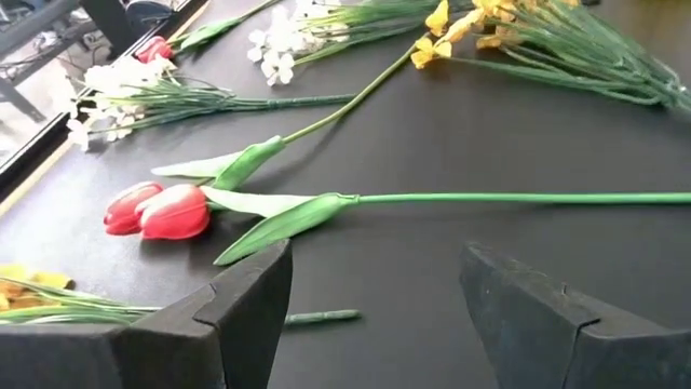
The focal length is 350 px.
Is it the case that the spot at <411, 119> lies farther from the camera than the spot at <519, 176>? Format: JSON
=> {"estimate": true}
What is the direct line distance between the spot at <612, 146> and the spot at <519, 176>? Give it in inches. Format: JSON
=> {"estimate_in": 2.3}
depth from camera for the spot at <116, 70>
Give it in inches. Format: JSON
=> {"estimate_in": 15.5}
What's the distance from my viewpoint to the spot at <81, 52>? Give it in inches. Format: JSON
=> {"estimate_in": 129.1}
Distance of the spot at <109, 286> relative to the spot at <411, 119>? Give it in inches. Format: JSON
=> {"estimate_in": 10.0}
Which of the spot at <109, 286> and the spot at <43, 191> is at the greater distance from the camera? Format: JSON
=> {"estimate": "spot at <43, 191>"}
How far into the scene is the spot at <612, 146>, counting from the camera? Give it in inches. Format: JSON
=> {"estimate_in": 8.3}
Please determine how far apart the spot at <81, 52> and the spot at <43, 191> are. Give it in inches. Format: JSON
=> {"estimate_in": 154.1}
